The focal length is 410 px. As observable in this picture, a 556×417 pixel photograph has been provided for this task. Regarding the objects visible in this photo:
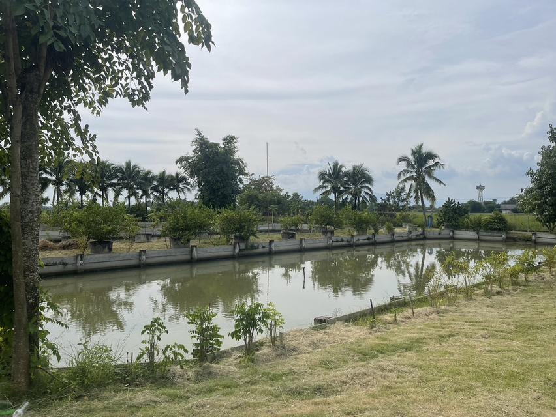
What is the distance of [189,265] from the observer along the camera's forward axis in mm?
16891

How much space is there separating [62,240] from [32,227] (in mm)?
19234

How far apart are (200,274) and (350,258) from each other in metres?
8.26

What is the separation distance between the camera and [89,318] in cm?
854

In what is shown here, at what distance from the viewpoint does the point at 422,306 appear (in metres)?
7.89

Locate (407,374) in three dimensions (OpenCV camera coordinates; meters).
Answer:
(1.22, 1.56, 3.84)

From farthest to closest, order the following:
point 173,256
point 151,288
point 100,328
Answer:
1. point 173,256
2. point 151,288
3. point 100,328

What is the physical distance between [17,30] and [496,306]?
774 cm

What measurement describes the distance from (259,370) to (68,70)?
3.49 meters

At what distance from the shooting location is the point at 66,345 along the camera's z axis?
661cm

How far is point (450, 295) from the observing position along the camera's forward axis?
8.23 meters

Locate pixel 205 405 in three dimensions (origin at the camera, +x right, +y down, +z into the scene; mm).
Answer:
(-569, 1557, 3215)

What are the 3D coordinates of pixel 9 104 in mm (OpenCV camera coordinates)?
(-2323, -901, 3527)

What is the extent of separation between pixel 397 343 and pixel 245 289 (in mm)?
7249

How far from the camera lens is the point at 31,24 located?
135 inches

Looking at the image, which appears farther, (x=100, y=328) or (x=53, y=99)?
(x=100, y=328)

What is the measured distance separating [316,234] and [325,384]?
2580 cm

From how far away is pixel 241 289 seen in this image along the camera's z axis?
38.4 ft

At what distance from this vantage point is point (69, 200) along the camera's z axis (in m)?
31.2

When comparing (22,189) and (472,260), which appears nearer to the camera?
(22,189)

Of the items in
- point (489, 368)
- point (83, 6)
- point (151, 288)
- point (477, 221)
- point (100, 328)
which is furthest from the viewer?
point (477, 221)

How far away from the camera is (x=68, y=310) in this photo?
30.4 feet

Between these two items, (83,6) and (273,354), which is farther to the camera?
(273,354)
